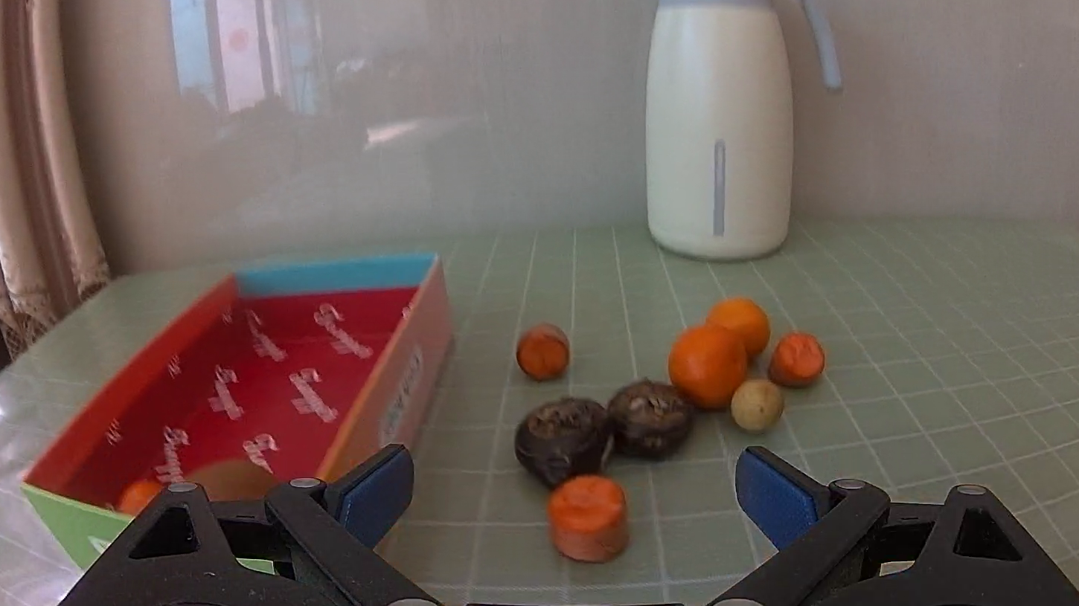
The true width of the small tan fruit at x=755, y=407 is 0.026 m.
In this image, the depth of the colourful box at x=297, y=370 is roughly 0.336 m.
